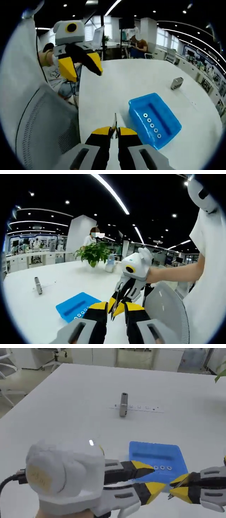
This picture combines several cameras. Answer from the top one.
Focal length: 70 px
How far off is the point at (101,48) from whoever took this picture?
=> Looks like 63.9 cm.
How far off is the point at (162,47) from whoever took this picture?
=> Looks like 365.8 cm.
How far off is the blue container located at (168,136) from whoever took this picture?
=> Looks like 15.9 cm.
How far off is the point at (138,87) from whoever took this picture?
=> Looks like 35.5 cm.
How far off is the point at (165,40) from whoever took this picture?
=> Looks like 342.5 cm.
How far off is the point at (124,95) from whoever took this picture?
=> Looks like 31.7 cm.
